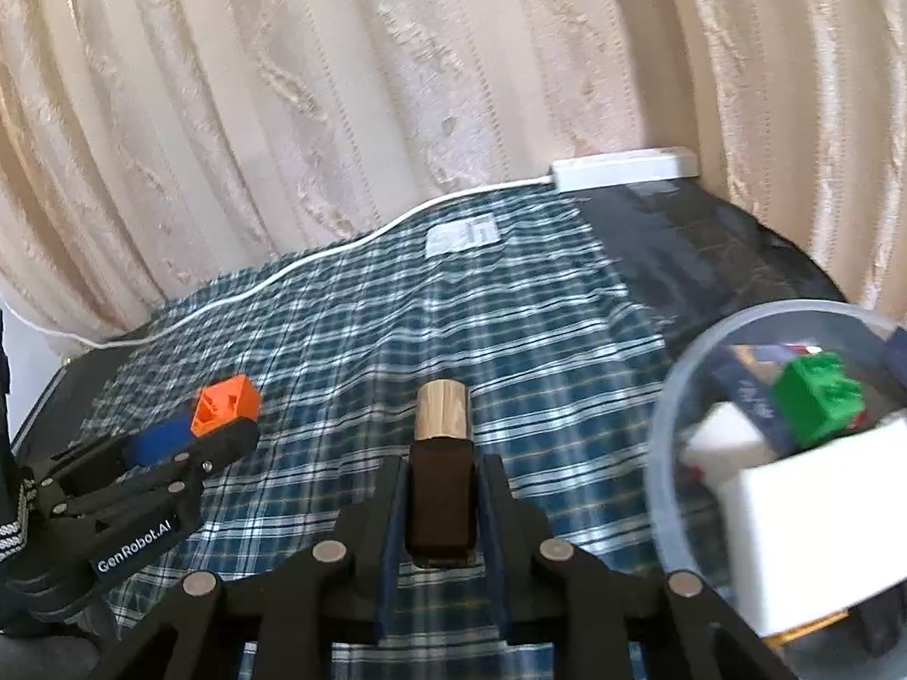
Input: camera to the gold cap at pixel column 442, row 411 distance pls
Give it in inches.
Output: About 5.2 inches from the camera.
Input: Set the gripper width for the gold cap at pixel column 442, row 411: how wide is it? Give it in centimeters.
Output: Approximately 1.6 centimeters.
